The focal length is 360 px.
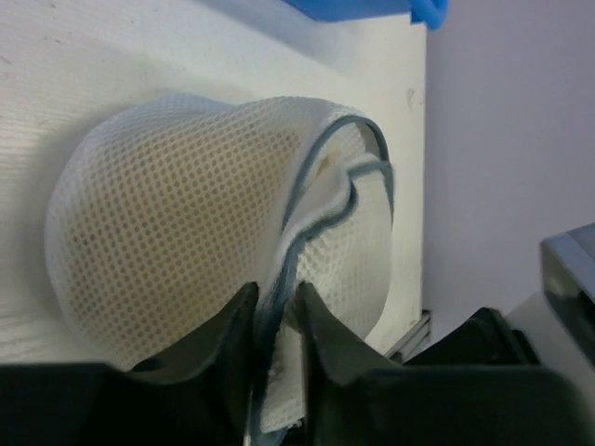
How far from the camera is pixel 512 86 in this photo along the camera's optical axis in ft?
2.23

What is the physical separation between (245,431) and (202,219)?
9.0 cm

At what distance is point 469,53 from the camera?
0.71m

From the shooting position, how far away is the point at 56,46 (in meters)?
0.19

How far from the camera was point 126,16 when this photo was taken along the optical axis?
219 mm

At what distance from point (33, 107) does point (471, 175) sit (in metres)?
0.73

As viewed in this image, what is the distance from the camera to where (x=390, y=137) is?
0.58 meters

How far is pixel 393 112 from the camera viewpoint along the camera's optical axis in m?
0.59

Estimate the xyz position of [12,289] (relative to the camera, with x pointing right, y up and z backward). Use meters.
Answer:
(-0.145, -0.032, -0.178)

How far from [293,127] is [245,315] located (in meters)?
0.09

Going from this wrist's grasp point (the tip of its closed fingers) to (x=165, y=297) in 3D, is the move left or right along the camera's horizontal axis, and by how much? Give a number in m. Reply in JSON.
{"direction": "left", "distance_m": 0.055}

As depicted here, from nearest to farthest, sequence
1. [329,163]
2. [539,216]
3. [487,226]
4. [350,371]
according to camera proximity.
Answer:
[350,371]
[329,163]
[539,216]
[487,226]

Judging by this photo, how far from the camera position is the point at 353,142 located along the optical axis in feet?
0.57

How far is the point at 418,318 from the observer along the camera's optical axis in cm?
74.5

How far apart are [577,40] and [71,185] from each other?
797 mm

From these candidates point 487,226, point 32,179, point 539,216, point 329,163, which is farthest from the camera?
point 487,226

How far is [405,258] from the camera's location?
66.2 cm

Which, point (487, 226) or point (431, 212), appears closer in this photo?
point (487, 226)

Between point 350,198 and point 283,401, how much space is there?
8.4 centimetres

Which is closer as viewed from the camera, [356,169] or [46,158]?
[356,169]

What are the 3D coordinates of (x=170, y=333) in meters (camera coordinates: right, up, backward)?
(-0.061, -0.050, -0.167)

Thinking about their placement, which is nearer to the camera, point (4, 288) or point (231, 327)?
point (231, 327)

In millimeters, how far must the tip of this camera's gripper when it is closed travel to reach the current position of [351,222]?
40

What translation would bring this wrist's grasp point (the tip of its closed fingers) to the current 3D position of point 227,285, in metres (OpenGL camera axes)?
(-0.026, -0.003, -0.016)

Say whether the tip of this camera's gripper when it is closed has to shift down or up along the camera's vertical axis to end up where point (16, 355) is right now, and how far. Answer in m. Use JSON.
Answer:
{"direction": "down", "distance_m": 0.041}

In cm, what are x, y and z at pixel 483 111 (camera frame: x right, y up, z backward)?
(35.6, 22.7, -70.9)

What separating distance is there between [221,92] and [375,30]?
33.5cm
